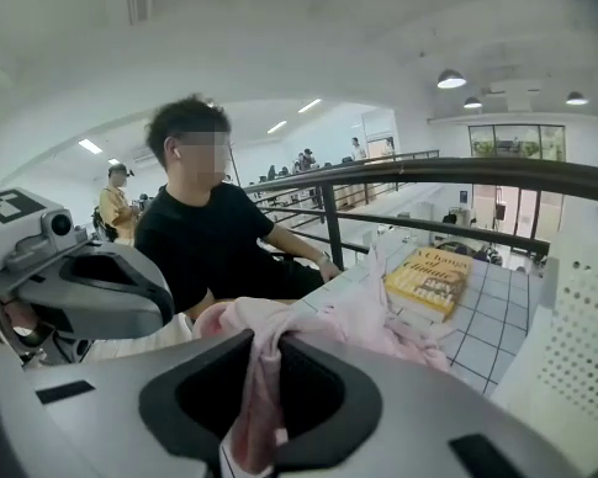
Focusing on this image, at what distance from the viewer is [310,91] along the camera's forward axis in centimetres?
252.6

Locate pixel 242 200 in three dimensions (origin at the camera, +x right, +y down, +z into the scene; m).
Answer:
(-0.225, -0.158, 0.716)

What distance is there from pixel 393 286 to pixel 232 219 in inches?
21.39

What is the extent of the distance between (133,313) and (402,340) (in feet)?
1.076

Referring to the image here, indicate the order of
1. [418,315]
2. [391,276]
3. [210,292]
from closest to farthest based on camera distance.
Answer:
[418,315] → [391,276] → [210,292]

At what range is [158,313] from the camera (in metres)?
0.085

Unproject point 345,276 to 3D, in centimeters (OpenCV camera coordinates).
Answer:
(13.2, 10.4, 51.8)

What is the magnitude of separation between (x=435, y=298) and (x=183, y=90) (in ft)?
9.047

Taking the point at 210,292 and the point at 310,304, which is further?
the point at 210,292

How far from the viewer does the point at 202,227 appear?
542 mm

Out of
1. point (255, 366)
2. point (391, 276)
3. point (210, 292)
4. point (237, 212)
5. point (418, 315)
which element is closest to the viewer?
point (255, 366)

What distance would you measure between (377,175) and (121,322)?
83.8cm

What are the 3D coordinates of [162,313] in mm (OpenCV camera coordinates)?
(-83, 47, 91)

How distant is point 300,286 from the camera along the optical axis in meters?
0.837

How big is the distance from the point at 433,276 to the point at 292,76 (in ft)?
10.240

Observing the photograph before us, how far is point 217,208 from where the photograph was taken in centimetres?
60.0

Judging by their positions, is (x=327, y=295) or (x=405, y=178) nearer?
(x=327, y=295)

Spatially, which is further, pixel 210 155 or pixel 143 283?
pixel 210 155

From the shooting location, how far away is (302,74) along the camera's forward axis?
2319 mm

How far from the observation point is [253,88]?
206.1cm

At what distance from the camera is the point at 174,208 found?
1.603 feet

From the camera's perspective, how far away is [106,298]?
66 millimetres

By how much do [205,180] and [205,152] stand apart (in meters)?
0.088
